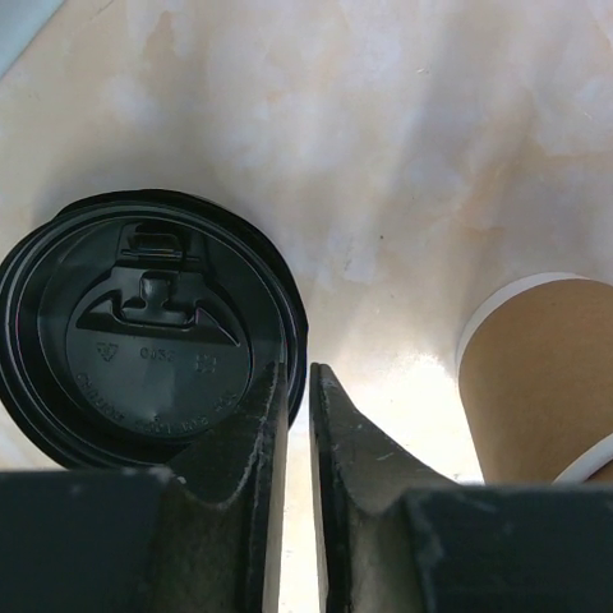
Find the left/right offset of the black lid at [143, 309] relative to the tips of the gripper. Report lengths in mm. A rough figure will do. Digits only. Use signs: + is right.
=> -46
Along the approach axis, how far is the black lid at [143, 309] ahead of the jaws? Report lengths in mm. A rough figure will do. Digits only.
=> 23
